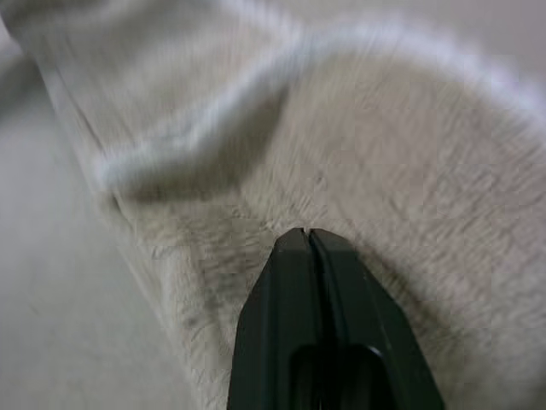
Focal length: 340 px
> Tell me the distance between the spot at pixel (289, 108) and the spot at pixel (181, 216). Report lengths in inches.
2.0 in.
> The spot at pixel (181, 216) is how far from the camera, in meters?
0.106 m.
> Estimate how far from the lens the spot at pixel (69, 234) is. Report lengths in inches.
5.2 in.
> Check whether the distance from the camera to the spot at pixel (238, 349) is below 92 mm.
Yes.
